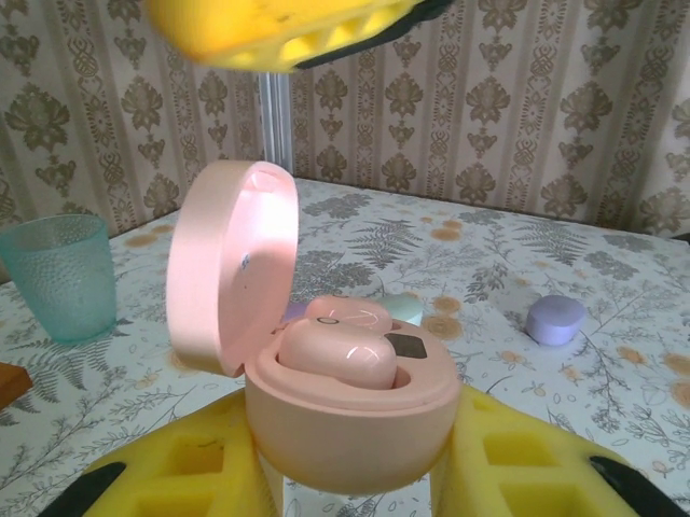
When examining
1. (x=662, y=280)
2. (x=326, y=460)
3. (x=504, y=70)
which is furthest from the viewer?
(x=504, y=70)

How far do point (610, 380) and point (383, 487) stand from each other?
0.344 m

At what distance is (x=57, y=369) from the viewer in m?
0.337

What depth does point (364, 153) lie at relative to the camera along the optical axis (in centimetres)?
79.5

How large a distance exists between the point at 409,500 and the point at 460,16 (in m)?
0.654

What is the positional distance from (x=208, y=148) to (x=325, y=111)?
22.9cm

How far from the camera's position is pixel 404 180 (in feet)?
2.564

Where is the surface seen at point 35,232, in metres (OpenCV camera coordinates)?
(-0.270, -0.023, 0.357)

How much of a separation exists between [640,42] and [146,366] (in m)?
0.702

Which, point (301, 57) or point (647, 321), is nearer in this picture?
point (301, 57)

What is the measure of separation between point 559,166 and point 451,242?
0.819 ft

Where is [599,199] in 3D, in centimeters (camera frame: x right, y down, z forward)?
(39.2, -9.3, 64.9)

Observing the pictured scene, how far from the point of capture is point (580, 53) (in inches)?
23.03

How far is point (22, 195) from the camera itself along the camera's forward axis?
46.9cm

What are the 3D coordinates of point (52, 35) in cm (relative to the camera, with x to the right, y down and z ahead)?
(-33.1, -25.0, 46.4)

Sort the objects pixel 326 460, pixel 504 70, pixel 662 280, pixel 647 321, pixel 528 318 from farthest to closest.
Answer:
1. pixel 504 70
2. pixel 662 280
3. pixel 647 321
4. pixel 528 318
5. pixel 326 460

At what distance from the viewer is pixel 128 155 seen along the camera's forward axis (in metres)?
0.578

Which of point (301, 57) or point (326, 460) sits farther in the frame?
point (301, 57)

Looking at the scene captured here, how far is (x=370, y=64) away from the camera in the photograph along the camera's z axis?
721mm

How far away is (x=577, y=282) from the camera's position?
1.546 feet

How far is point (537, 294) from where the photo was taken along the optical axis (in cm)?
44.7

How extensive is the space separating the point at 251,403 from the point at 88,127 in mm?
581

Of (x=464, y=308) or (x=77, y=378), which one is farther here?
(x=464, y=308)
